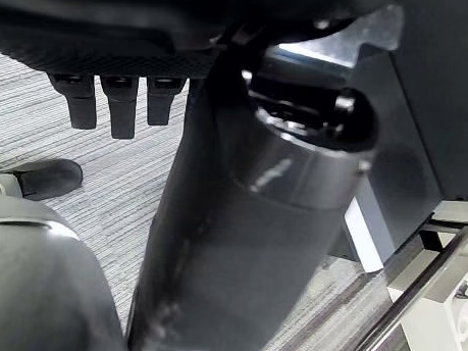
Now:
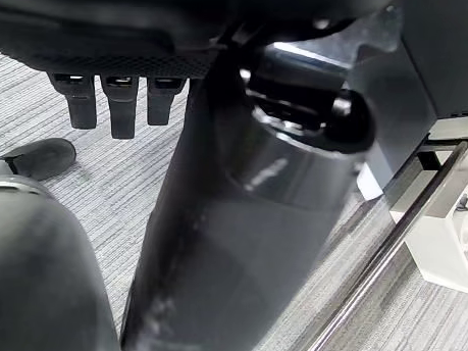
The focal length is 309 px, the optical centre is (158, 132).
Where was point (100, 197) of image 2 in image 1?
[98, 225]
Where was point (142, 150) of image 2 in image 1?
[146, 184]
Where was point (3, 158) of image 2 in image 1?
[12, 172]
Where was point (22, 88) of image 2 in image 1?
[44, 107]
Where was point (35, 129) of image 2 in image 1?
[48, 147]
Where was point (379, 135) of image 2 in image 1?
[384, 207]
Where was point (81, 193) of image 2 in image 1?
[80, 218]
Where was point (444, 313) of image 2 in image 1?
out of view
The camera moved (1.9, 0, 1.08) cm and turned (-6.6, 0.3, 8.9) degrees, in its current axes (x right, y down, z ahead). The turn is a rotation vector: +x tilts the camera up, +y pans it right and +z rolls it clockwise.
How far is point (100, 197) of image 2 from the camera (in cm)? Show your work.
Match in image 1: (98, 225)
Lens distortion: small
Corrected for the turn = (98, 225) rotated by (6.6, -0.3, -8.9) degrees = (110, 195)
Parallax in x = 110 - 100 = 10 px
Pixels from centre = 110 - 158 = -48 px
Depth = (focal length * move right - pixels from centre * move ahead) / parallax = (309 * 1.9 - (-48) * 1.08) / 10 = (587.1 - (-51.84)) / 10 = 638.94 / 10 = 63.9 cm
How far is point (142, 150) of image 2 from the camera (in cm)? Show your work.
Match in image 1: (146, 184)
Lens distortion: small
Corrected for the turn = (146, 184) rotated by (6.6, -0.3, -8.9) degrees = (150, 149)
Parallax in x = 150 - 142 = 8 px, too small to triangulate
Estimated depth: about 67.6 cm
